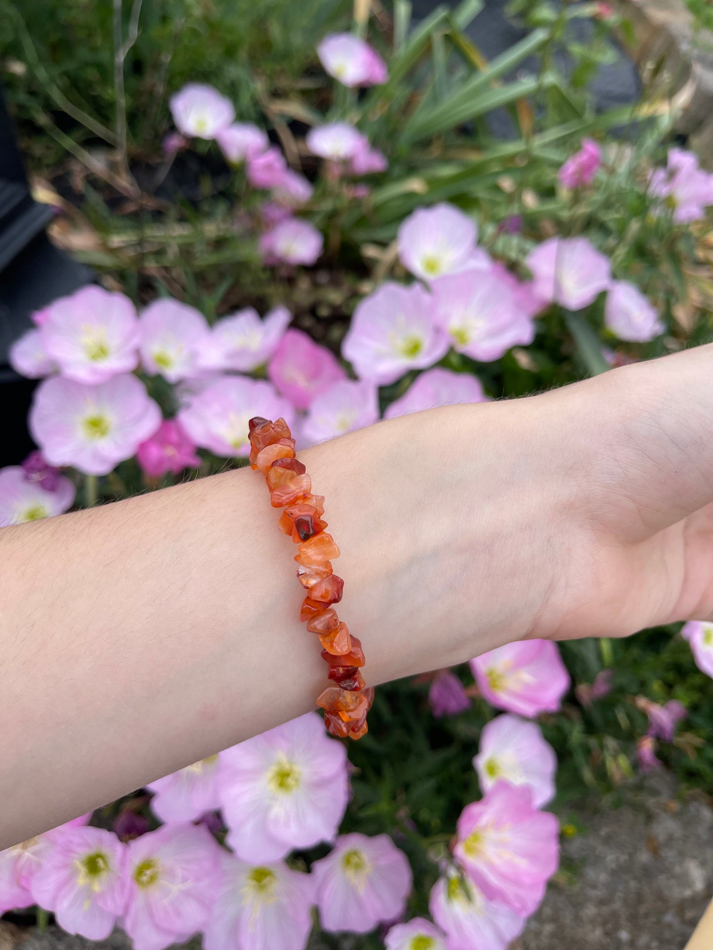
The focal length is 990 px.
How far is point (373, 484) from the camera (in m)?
0.33
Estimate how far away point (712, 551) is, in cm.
39.5
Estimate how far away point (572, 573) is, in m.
0.34
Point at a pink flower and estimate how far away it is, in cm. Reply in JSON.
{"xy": [283, 791], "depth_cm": 33.3}
